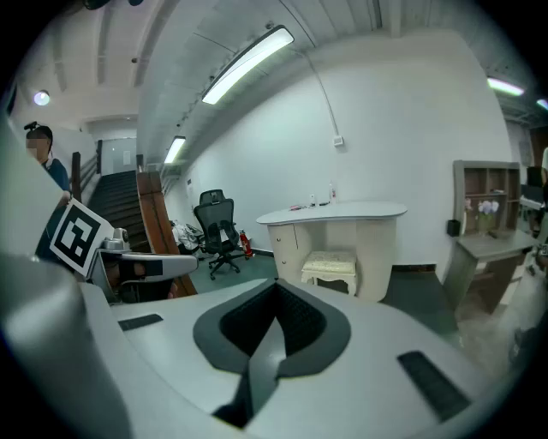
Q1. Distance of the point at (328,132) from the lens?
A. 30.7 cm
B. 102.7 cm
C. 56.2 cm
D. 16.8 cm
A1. B

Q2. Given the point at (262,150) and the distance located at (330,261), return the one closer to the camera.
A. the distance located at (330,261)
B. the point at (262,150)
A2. A

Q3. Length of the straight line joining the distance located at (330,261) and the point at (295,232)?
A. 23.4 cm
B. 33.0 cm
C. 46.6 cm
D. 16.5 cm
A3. B

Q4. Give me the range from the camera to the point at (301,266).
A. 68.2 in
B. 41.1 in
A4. B

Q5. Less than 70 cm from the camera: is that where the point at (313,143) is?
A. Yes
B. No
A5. B

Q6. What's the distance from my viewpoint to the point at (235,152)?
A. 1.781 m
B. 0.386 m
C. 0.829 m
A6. A

